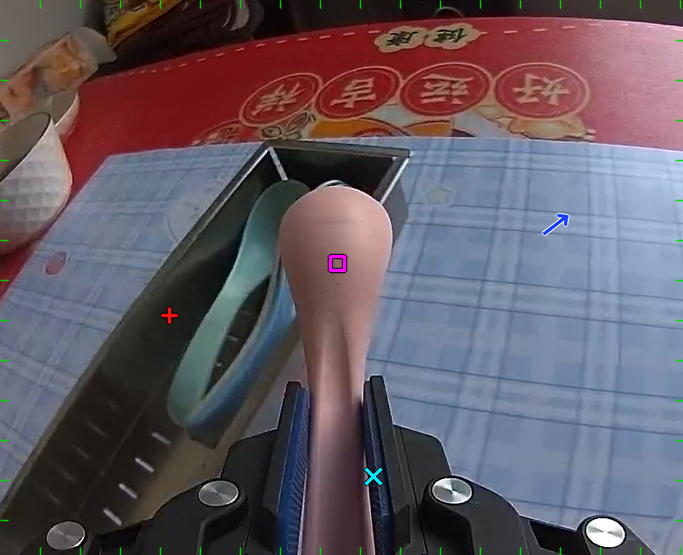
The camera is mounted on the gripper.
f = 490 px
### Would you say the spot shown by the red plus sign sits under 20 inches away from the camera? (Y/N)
Y.

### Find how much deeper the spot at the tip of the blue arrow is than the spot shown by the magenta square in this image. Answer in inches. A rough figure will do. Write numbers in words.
Four inches.

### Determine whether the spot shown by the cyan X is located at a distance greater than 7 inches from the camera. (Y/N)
N.

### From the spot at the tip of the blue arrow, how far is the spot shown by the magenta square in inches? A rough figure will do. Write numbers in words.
Six inches.

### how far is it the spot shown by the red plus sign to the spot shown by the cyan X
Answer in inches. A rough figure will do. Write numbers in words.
Seven inches.

